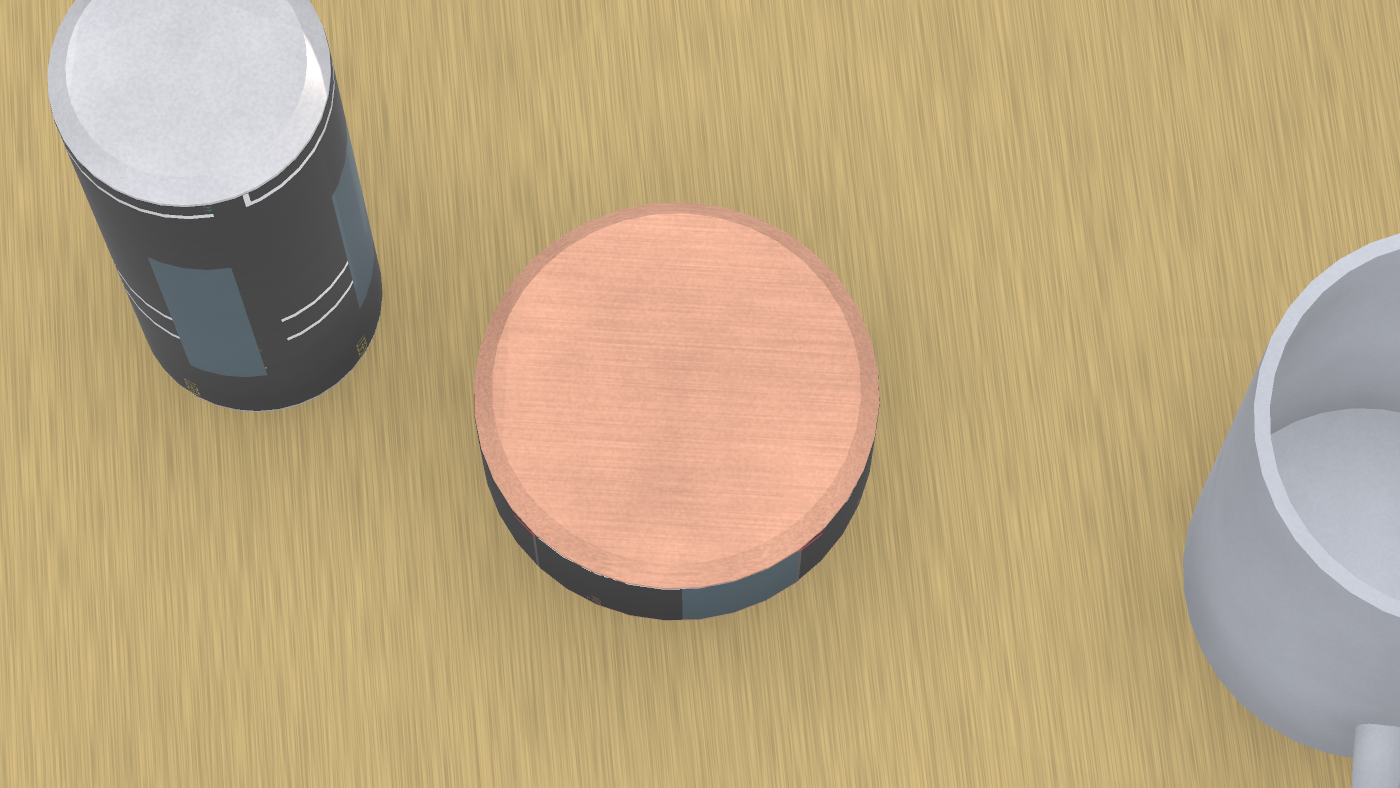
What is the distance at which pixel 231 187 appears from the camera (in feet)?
2.315

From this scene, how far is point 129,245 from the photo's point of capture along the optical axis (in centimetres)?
74.0

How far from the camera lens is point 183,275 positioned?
74.4cm

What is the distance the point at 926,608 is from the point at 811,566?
0.027 metres

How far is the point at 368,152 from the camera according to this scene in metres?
0.849

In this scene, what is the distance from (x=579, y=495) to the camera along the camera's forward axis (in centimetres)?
78.8

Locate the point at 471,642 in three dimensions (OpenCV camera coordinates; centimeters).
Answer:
(-4.9, 5.3, 81.4)

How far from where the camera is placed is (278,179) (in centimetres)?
71.0

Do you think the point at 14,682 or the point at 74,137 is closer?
the point at 74,137

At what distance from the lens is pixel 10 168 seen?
0.847 m

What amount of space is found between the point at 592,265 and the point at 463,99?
0.070 meters

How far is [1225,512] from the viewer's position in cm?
75.6

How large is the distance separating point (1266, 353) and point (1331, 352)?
0.065 meters

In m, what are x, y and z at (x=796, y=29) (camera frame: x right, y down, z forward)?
(0.022, -0.082, 0.858)

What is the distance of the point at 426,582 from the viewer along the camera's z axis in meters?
0.818

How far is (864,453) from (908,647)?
0.047 meters

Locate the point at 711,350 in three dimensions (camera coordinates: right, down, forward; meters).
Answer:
(0.002, -0.009, 0.798)

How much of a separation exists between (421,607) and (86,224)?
0.116 meters

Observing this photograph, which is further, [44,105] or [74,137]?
[44,105]

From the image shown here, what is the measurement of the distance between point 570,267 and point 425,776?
0.112 meters
